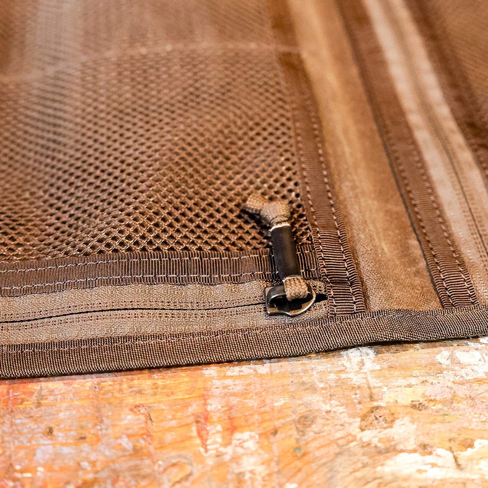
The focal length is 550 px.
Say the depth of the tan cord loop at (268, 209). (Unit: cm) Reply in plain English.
15.7 centimetres.
